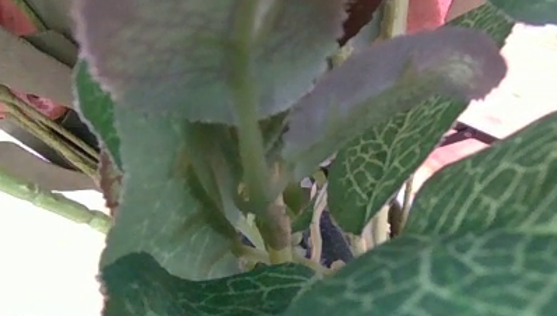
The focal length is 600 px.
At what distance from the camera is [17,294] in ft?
1.81

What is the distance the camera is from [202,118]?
8.2 centimetres

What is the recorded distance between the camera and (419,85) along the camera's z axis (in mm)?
96

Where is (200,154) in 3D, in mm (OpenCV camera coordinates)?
(-12, -1, 95)

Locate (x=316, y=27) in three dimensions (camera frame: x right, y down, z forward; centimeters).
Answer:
(0.5, -1.7, 7.8)

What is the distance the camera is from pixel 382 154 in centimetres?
12.4

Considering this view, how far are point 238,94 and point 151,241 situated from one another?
0.03 metres

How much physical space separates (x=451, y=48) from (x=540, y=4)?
0.049 ft

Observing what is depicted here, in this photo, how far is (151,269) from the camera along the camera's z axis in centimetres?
9.0

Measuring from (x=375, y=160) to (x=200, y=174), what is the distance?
4.4 centimetres

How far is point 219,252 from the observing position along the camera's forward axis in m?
0.10

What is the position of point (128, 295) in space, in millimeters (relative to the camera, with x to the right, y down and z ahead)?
(-19, 18, 78)

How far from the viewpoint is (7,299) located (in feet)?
1.80

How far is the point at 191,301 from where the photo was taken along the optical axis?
0.09 metres

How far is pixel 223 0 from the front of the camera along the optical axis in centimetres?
6.9

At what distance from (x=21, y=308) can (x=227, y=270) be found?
496 millimetres
